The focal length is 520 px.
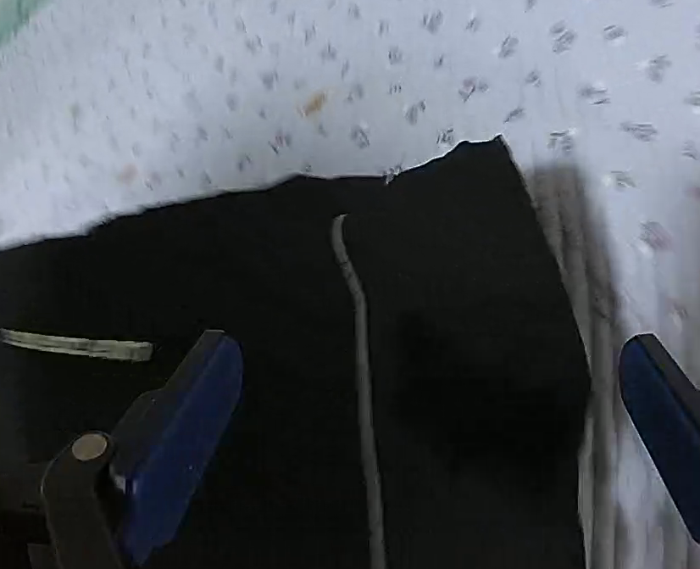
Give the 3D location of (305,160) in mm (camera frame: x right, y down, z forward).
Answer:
(-29, -78, 331)

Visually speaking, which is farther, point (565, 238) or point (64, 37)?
point (64, 37)

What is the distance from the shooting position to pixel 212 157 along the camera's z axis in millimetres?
382

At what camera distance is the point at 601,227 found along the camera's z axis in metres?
0.220

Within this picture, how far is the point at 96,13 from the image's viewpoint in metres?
0.580

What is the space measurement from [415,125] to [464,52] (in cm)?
5.4

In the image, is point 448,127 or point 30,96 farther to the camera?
point 30,96

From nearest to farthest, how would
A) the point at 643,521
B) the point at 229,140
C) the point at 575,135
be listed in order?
the point at 643,521
the point at 575,135
the point at 229,140

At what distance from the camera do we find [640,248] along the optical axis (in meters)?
0.208

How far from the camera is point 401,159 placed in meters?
0.290

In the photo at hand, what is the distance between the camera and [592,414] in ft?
0.675

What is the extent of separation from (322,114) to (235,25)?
15.7 centimetres

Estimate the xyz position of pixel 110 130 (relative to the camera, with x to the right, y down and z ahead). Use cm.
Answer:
(-25.0, -14.6, 48.3)

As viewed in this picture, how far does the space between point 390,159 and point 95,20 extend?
532mm

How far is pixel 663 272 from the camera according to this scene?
19.9cm

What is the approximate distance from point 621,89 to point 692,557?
0.226 metres

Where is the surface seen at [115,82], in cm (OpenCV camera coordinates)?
(-26.3, -20.5, 50.3)

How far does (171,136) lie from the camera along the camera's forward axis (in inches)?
16.47

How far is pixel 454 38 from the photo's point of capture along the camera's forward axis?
292 mm

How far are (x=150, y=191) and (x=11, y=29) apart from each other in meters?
0.750

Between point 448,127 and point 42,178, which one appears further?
point 42,178

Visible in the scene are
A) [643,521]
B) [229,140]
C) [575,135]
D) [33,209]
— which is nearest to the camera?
[643,521]
